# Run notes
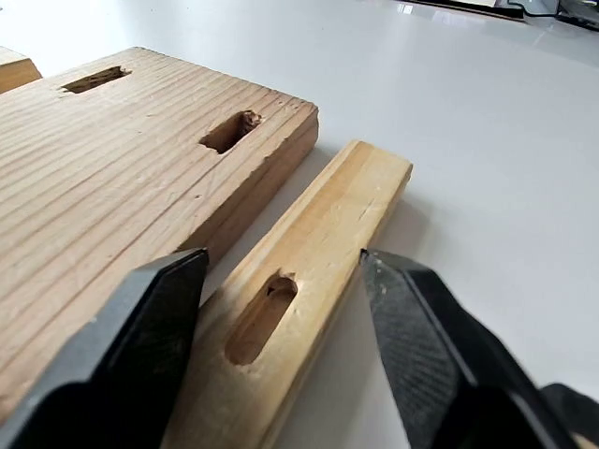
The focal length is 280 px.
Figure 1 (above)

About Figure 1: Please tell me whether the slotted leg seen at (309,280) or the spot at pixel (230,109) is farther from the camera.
the spot at pixel (230,109)
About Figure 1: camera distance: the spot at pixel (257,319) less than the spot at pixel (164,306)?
nope
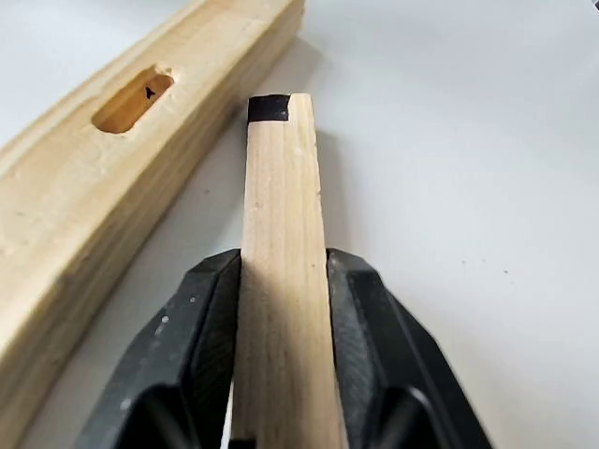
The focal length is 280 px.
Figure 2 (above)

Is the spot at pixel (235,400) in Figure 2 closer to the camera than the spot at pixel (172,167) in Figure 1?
yep
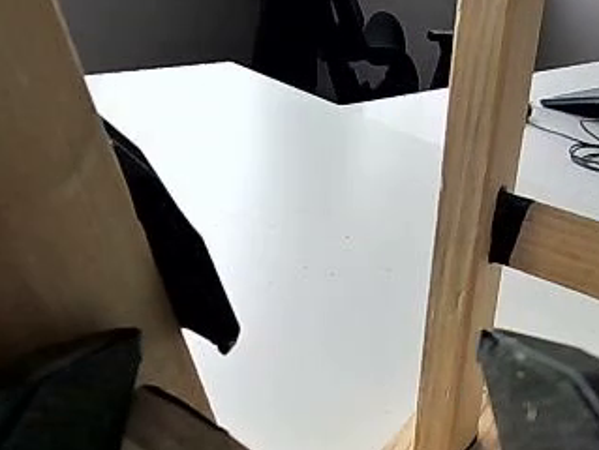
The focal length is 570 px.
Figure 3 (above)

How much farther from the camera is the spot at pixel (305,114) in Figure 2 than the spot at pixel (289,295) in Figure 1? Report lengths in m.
0.026 m
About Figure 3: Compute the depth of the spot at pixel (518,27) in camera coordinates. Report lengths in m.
0.164 m
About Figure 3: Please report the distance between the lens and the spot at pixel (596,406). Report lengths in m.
0.063 m
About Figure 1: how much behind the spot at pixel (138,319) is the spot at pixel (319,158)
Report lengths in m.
0.114 m
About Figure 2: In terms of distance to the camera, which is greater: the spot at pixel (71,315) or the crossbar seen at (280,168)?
the crossbar seen at (280,168)
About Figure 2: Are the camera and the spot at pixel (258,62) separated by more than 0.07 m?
yep
